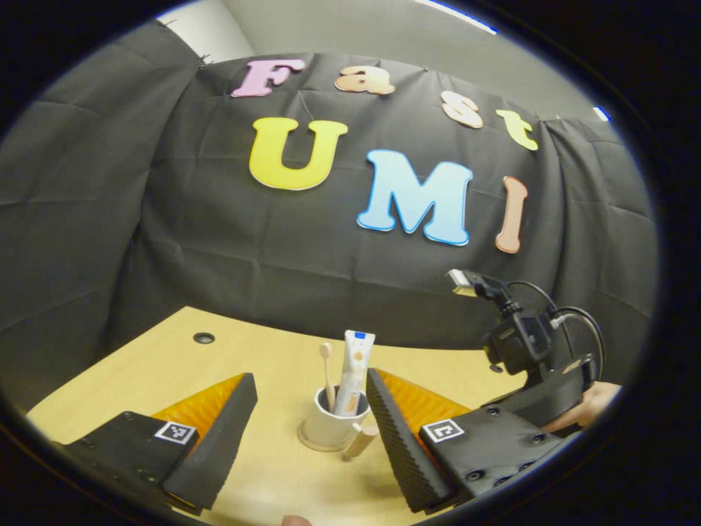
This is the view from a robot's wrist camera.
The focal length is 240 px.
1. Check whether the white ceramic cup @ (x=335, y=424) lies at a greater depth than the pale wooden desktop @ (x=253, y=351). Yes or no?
No
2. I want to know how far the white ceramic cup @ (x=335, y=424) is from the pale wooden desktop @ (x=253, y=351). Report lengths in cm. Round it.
37cm
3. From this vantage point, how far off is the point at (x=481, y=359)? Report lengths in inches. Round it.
30in
